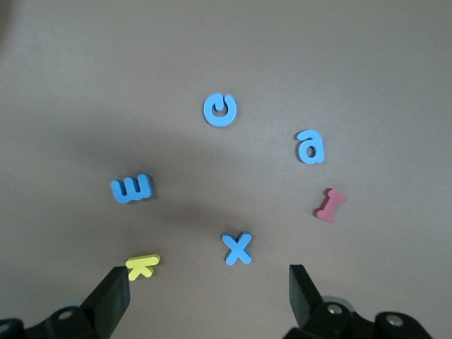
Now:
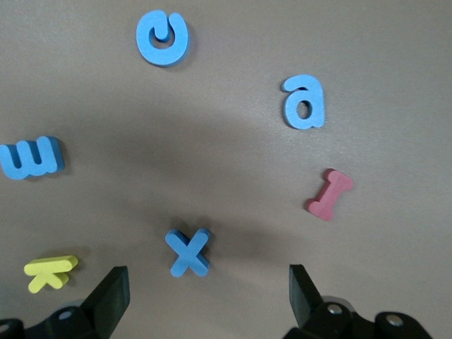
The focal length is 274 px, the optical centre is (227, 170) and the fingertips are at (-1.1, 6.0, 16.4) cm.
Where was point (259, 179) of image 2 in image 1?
[282, 197]
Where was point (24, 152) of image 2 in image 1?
[129, 185]
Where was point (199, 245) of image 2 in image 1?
[245, 243]
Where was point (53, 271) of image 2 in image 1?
[145, 265]
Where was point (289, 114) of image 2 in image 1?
[302, 154]
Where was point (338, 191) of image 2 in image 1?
[335, 203]
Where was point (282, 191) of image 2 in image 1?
[298, 204]
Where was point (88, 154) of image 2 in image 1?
[169, 185]
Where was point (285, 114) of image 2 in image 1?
[299, 155]
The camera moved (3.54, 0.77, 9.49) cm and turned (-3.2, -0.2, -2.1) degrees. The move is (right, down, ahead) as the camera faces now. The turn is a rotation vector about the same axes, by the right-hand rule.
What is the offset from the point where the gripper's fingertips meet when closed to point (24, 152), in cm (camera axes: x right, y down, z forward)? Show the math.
In image 1: (129, 185)
Lens distortion: small
With the camera's turn undone = (129, 185) rotated by (3.2, 0.2, 2.1) degrees = (130, 166)
Disparity in x = 130 − 24 = 106 px
Pixels from centre = 130 − 227 = -97 px
Depth = (focal length × move right − pixels from centre × move ahead) ÷ disparity = (274 × 3.54 − (-97) × 9.49) ÷ 106 = (969.96 − (-920.53)) ÷ 106 = 1890.49 ÷ 106 = 17.8 cm
Right of the camera ≈ -13.4 cm
Down from the camera ≈ -1.2 cm
From the fingertips = (right, down, depth) − fingertips = (-13.4, -1.2, 17.8) − (-1.1, 6.0, 16.4) = (-12.3, -7.2, 1.4) cm
Between the fingers? no
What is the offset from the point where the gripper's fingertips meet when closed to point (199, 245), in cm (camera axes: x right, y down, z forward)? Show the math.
In image 1: (245, 243)
Lens distortion: small
With the camera's turn undone = (245, 243) rotated by (3.2, 0.2, 2.1) degrees = (243, 227)
Disparity in x = 243 − 199 = 44 px
Pixels from centre = 243 − 227 = 16 px
Depth = (focal length × move right − pixels from centre × move ahead) ÷ disparity = (274 × 3.54 − 16 × 9.49) ÷ 44 = (969.96 − 151.84) ÷ 44 = 818.12 ÷ 44 = 18.6 cm
Right of the camera = (x − centre x) × depth ÷ focal length = (199 − 227) × 18.6 ÷ 274 = -1.9 cm
Down from the camera = (y − centre y) × depth ÷ focal length = (245 − 170) × 18.6 ÷ 274 = 5.1 cm
From the fingertips = (right, down, depth) − fingertips = (-1.9, 5.1, 18.6) − (-1.1, 6.0, 16.4) = (-0.8, -0.9, 2.2) cm
Between the fingers? no
